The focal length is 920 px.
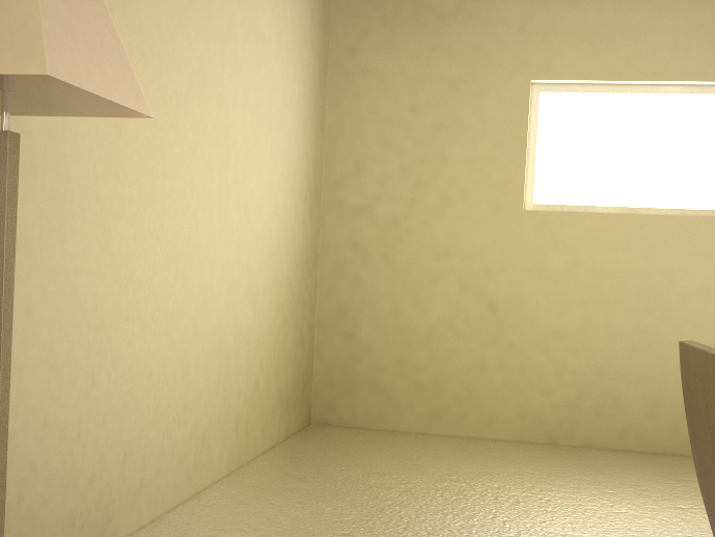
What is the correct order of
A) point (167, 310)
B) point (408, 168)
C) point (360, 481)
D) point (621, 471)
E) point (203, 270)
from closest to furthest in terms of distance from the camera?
point (167, 310) → point (203, 270) → point (360, 481) → point (621, 471) → point (408, 168)

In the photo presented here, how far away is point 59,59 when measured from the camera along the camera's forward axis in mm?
1902

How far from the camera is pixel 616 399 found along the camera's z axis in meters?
5.93

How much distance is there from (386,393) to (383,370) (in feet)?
0.52

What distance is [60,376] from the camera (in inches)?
119

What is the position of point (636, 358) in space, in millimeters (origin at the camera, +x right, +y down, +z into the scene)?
(1801, 583, 5907)

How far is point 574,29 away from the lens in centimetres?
602

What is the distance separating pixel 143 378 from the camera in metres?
3.64

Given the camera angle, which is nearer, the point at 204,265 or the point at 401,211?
the point at 204,265

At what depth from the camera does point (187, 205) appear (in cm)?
401

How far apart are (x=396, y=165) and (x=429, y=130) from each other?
0.32 metres

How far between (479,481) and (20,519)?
105 inches

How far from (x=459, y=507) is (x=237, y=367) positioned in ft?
4.43

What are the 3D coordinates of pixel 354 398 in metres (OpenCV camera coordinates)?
(-0.02, 0.89, 6.28)

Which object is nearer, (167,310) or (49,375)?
(49,375)

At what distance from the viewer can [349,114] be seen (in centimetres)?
631

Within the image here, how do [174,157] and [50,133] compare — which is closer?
[50,133]

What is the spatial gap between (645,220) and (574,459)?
1.60 metres

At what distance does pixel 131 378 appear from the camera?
11.6 feet

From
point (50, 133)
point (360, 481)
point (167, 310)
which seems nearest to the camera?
point (50, 133)

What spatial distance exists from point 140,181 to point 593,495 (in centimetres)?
274

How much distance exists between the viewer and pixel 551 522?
4067mm

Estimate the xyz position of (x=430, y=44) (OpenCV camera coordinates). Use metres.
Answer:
(0.48, -1.49, 6.20)
